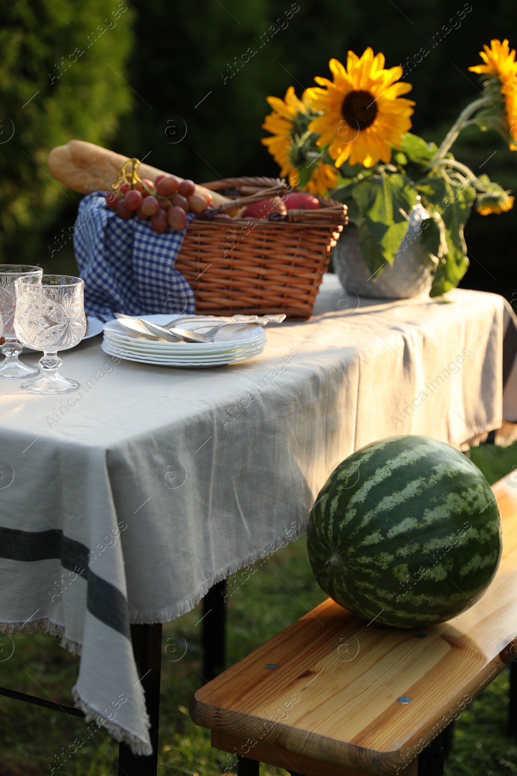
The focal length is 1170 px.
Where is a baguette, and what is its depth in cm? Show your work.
Pixel: (99, 168)
Edge pixels: (48, 159), (228, 199)
Span in pixels = √((228 − 48)² + (199 − 159)²) = 184 px
True span ≈ 31.1 cm
Distance from the camera = focal length × true span ÷ span in pixels = 1170 × 31.1 ÷ 184 = 197.8 cm
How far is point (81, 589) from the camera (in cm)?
135.7
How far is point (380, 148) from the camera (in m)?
1.889
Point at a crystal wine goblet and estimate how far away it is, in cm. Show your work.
Pixel: (49, 324)
Edge pixels: (49, 393), (51, 274)
Span in pixels = √((51 − 49)² + (393 − 274)²) = 119 px
True span ≈ 14.9 cm
Distance from the camera = focal length × true span ÷ span in pixels = 1170 × 14.9 ÷ 119 = 146.5 cm
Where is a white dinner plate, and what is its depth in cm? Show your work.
Pixel: (181, 362)
Edge pixels: (102, 348), (259, 355)
Span in pixels = √((259 − 102)² + (355 − 348)²) = 157 px
True span ≈ 21.4 cm
Distance from the camera = focal length × true span ÷ span in pixels = 1170 × 21.4 ÷ 157 = 159.5 cm
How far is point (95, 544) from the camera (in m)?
1.325
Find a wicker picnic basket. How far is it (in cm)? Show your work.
Pixel: (259, 254)
Edge pixels: (178, 271), (338, 235)
Span in pixels = √((338 − 178)² + (271 − 235)²) = 164 px
True span ≈ 26.1 cm
Distance from the camera = focal length × true span ÷ span in pixels = 1170 × 26.1 ÷ 164 = 186.2 cm
